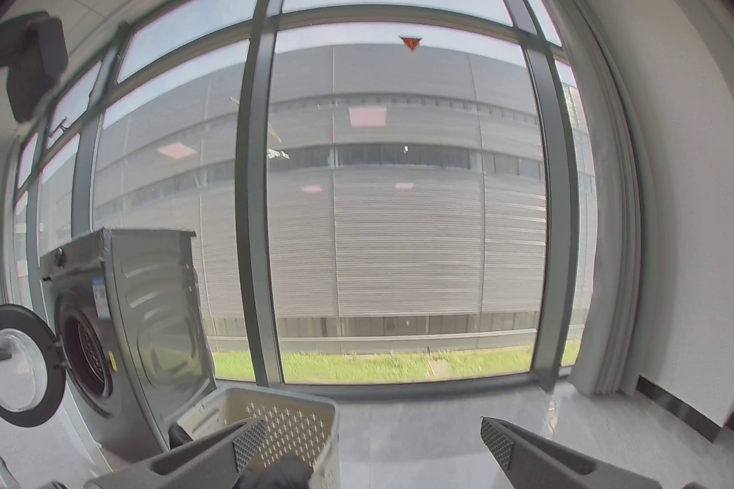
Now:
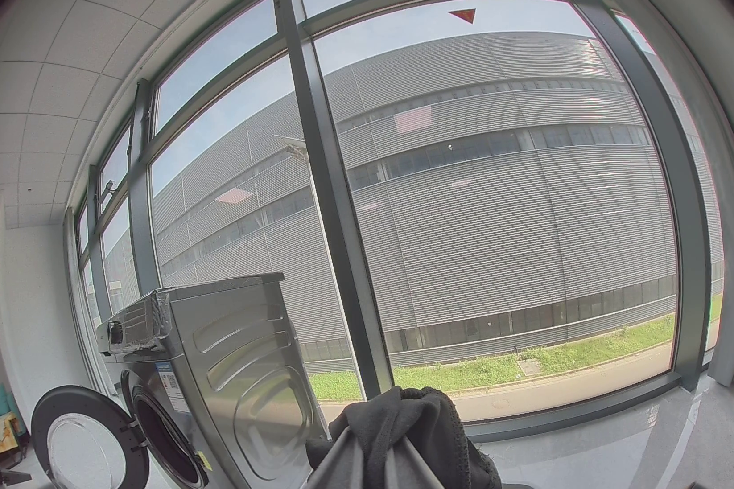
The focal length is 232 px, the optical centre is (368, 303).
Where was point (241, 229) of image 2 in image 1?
[173, 189]
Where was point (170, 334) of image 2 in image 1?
[107, 258]
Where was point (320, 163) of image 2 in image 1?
[245, 148]
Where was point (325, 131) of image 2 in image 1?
[256, 115]
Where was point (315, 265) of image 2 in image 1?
[227, 231]
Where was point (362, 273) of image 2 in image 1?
[262, 243]
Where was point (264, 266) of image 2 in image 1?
[186, 225]
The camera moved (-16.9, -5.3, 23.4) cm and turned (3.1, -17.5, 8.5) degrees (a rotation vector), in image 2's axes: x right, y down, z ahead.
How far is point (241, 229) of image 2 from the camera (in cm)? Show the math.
Match in image 1: (173, 189)
Lens distortion: too large to triangulate
Depth ~ 103.8 cm
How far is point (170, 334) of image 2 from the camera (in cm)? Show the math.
Match in image 1: (107, 258)
Lens distortion: too large to triangulate
Depth ~ 33.8 cm
